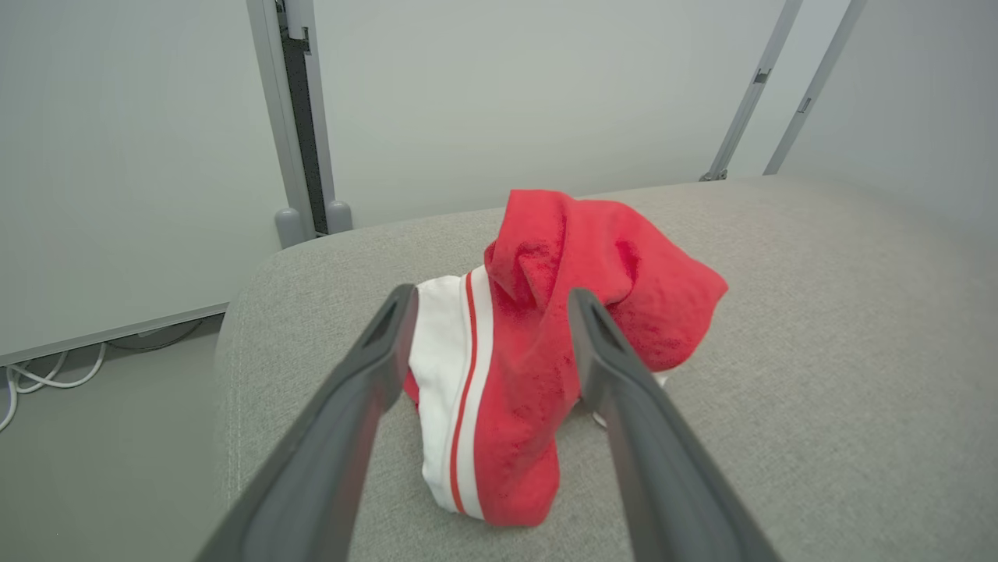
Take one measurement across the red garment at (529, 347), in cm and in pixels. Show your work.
Physical size ≈ 16.6 cm
Edges: (421, 469), (645, 218)
Apparent size = sqrt((645 - 421)^2 + (469 - 218)^2) = 336 px
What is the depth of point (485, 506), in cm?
16.0
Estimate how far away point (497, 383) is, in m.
0.17
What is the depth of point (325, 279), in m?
0.32
